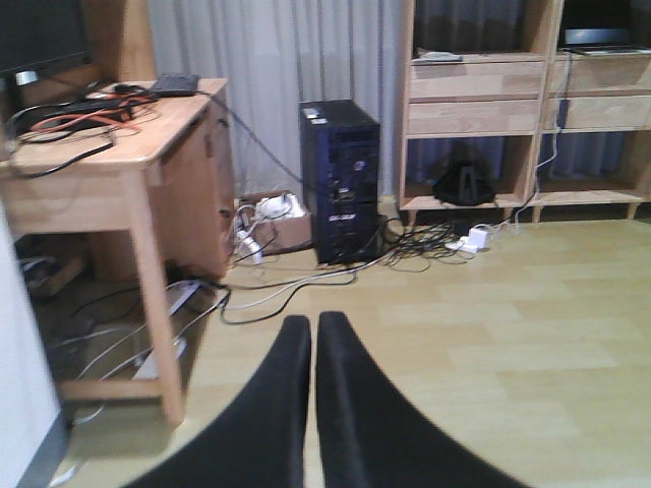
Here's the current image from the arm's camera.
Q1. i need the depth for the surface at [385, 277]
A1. Estimated at 201 cm.

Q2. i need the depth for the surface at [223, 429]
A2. Estimated at 8 cm.

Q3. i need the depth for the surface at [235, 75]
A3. Estimated at 249 cm.

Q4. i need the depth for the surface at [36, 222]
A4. Estimated at 113 cm.

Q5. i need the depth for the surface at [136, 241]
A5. Estimated at 114 cm.

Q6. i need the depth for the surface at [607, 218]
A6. Estimated at 247 cm.

